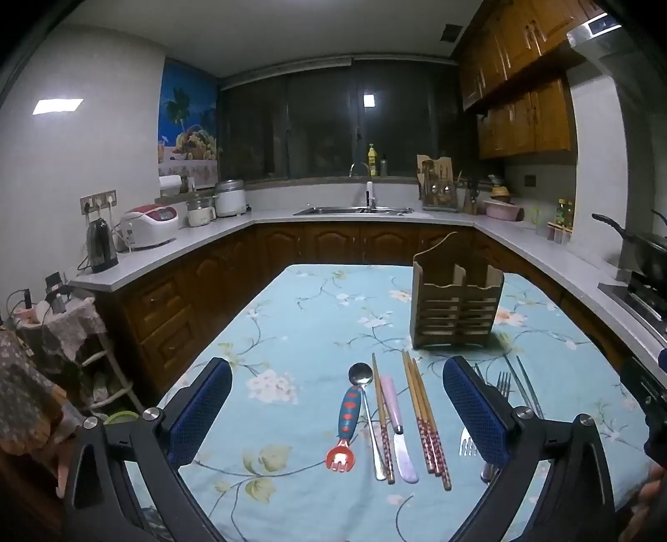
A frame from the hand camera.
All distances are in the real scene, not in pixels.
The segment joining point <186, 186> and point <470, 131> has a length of 7.7 feet.
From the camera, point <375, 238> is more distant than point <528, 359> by 3.9 feet.
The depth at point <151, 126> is 3.6 feet.
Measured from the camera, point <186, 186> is 5.3 feet away.
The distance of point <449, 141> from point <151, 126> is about 7.4 feet.
